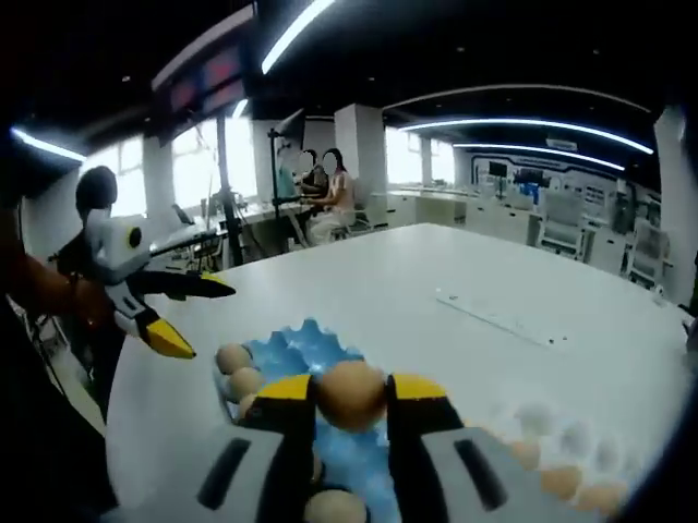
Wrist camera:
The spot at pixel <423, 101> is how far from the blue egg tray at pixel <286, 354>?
Looks like 5.03 m.
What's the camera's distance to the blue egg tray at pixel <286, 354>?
Its depth is about 0.24 m.
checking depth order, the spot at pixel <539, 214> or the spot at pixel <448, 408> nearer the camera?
The spot at pixel <448, 408>.
